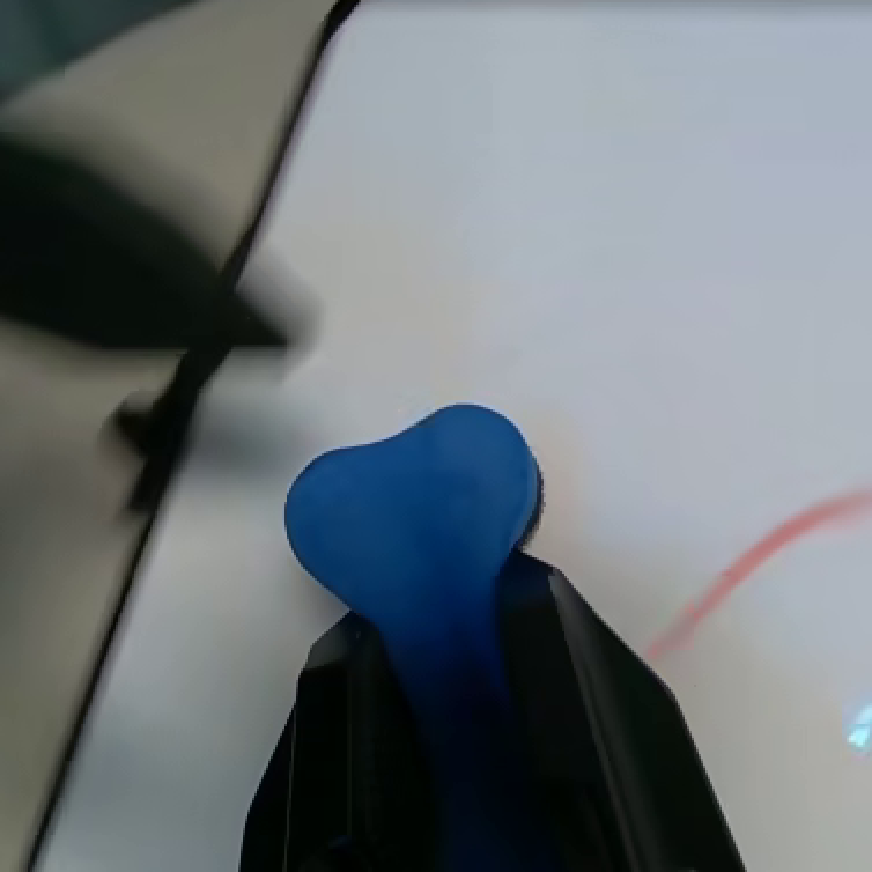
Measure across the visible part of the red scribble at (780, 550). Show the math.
Physical size ~ 3.8 cm
Edges: (658, 637), (870, 488)
Size in pixels = sqrt((870 - 658)**2 + (637 - 488)**2) = 259 px
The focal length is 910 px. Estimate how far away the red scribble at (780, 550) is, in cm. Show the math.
Depth = focal length * physical size / size in pixels = 910 * 3.8 / 259 = 13.4 cm
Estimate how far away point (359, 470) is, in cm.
12.7
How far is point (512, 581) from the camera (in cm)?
11.7
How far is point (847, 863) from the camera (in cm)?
12.3
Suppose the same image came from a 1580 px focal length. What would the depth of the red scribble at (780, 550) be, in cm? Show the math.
Depth = focal length * physical size / size in pixels = 1580 * 3.8 / 259 = 23.2 cm
